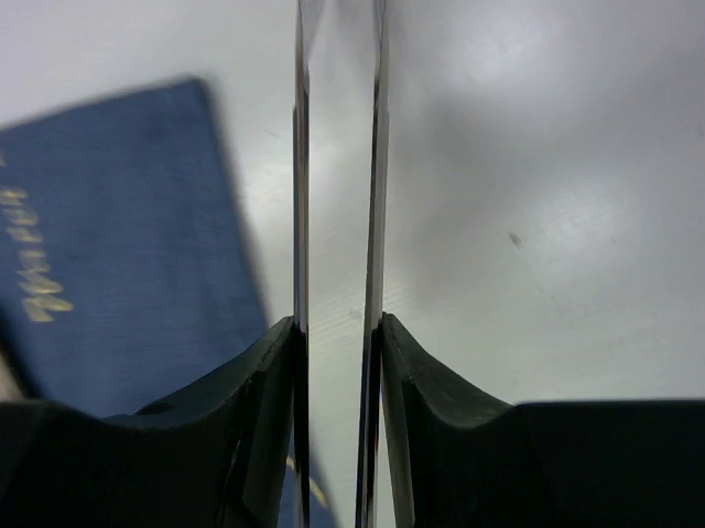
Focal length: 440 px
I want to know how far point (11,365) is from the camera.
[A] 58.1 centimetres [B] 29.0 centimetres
[B]

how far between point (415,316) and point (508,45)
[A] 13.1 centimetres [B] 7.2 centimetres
[A]

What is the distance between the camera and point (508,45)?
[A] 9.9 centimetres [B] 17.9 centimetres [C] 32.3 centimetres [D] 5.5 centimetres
[B]

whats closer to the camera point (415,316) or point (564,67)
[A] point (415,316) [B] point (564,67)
[B]

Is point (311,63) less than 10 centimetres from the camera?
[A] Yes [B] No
[B]

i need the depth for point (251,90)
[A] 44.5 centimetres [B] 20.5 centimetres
[B]

